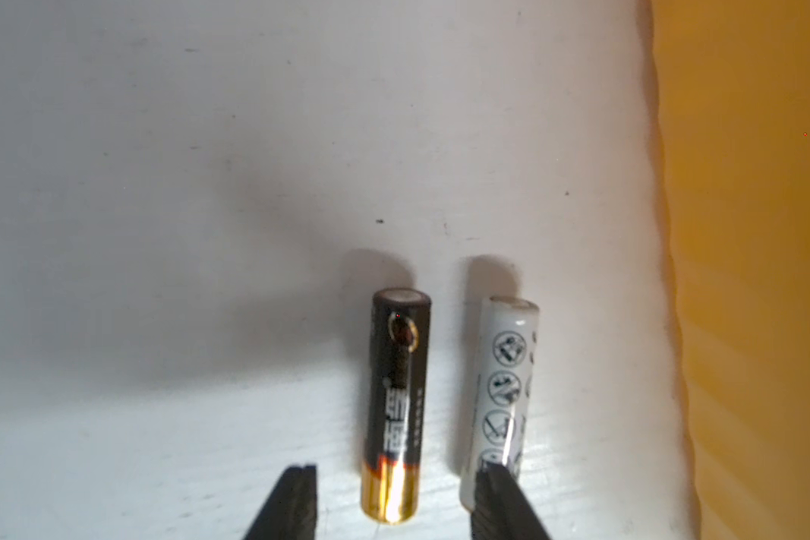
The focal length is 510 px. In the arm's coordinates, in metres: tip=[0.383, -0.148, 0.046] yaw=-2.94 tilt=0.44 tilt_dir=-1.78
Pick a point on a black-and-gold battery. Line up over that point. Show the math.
Black-and-gold battery: pixel (395, 413)
Where the gripper would land: (382, 428)
Error right in the picture ≈ 0.003 m
Error up in the picture ≈ 0.004 m
Picture right, in the arm's axes = (cos(yaw), sin(yaw)) = (cos(-2.94), sin(-2.94)) = (-0.980, -0.200)
Picture up, in the arm's axes = (-sin(yaw), cos(yaw)) = (0.200, -0.980)
Move = error right × picture right + error up × picture up = 0.003 × (-0.980, -0.200) + 0.004 × (0.200, -0.980) = (-0.002, -0.005) m
Goal = tip + move = (0.383, -0.148) + (-0.002, -0.005) = (0.381, -0.153) m
Length of the move = √((-0.002)² + (-0.005)²) = 0.005 m
Lined up to begin with (within 0.02 m)? 0.005 < 0.02, so yes
